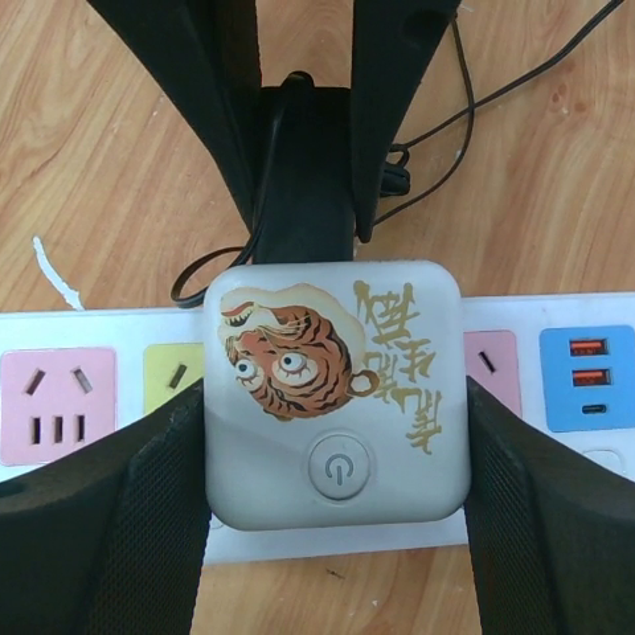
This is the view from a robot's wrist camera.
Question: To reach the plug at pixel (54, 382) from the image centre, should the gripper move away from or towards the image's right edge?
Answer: Away from

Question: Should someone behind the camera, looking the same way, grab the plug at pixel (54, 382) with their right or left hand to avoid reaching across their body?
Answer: Left

